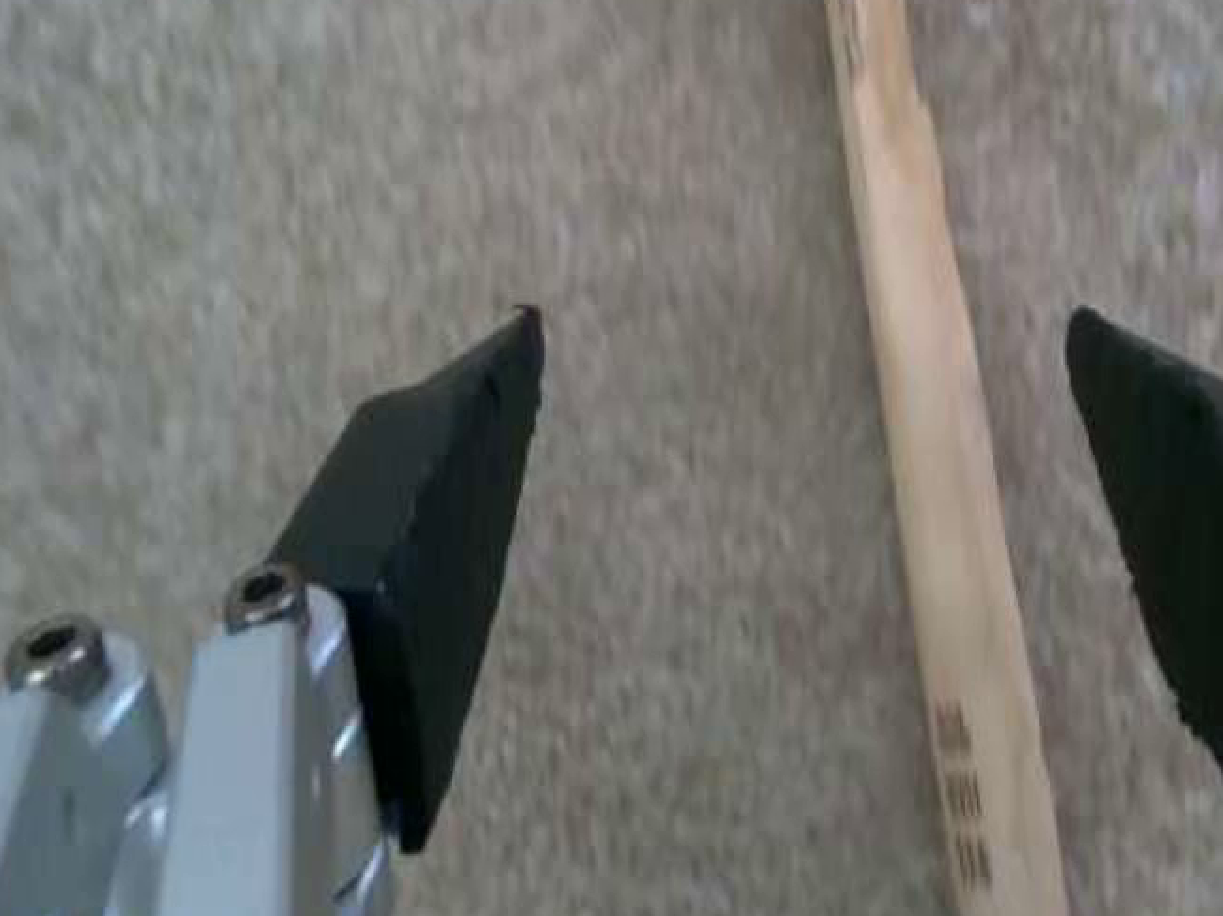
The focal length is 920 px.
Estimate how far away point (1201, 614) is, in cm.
10.0
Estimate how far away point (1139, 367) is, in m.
0.114
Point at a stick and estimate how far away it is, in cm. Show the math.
Position in the image: (951, 518)
Edge pixels: (875, 345), (970, 330)
Size in the image = √((970 - 875)² + (345 - 330)²) = 96 px
Actual size ≈ 1.7 cm
Depth = focal length × actual size / size in the image = 920 × 1.7 / 96 = 16.3 cm
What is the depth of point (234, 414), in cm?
16.0
